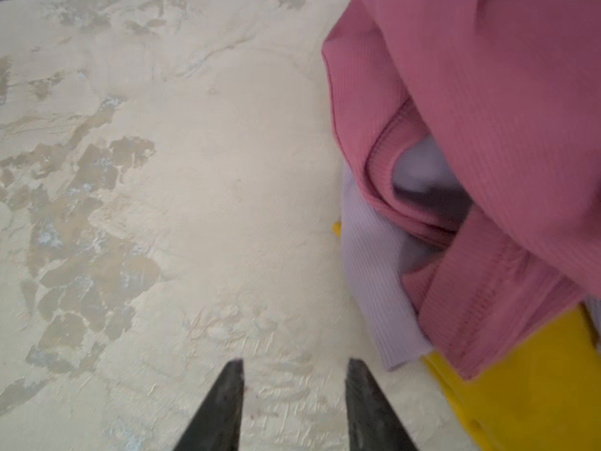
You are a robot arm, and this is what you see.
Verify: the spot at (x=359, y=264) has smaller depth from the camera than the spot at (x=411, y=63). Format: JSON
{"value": false}
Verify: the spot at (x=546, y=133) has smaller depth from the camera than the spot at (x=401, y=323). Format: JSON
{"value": true}
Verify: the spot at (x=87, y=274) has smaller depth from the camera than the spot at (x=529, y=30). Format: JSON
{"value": false}
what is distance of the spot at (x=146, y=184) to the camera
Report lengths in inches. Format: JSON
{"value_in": 8.6}
